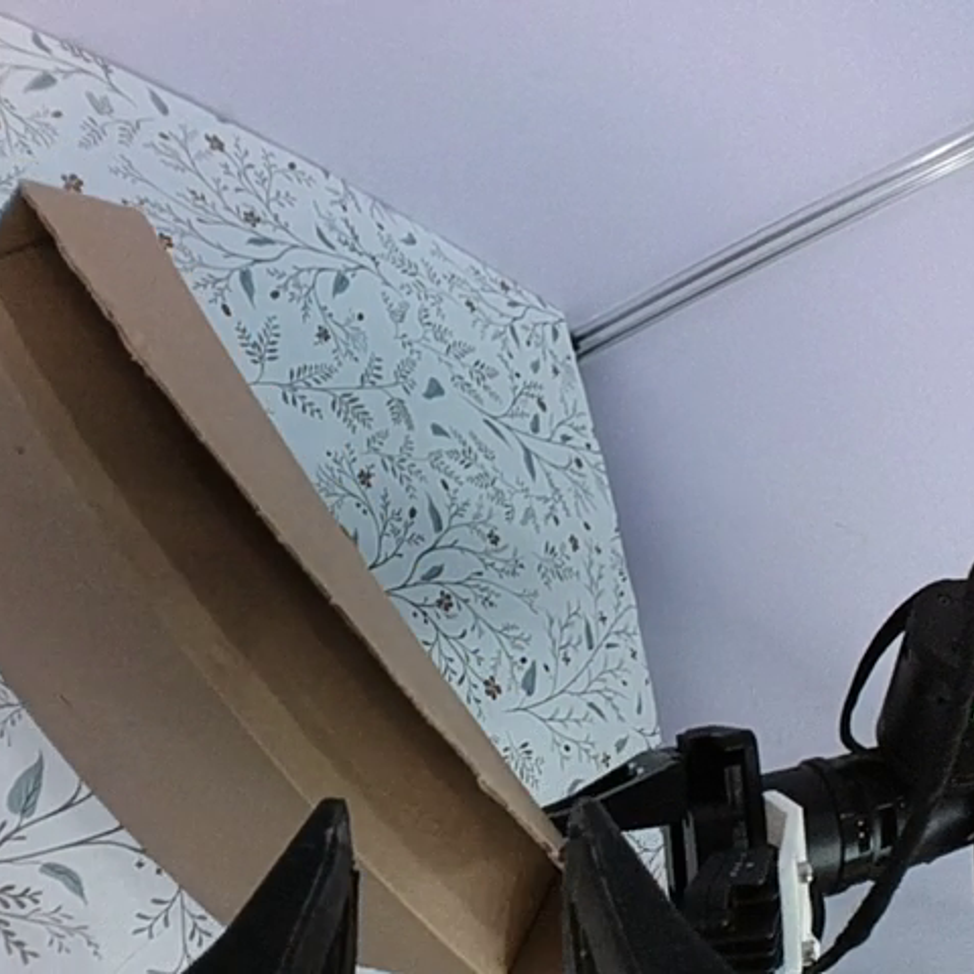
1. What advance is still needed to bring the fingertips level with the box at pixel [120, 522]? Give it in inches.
3.1
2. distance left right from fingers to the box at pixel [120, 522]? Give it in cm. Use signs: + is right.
-8.7
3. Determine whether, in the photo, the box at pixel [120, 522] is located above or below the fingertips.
above
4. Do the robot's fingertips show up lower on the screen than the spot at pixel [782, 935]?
no
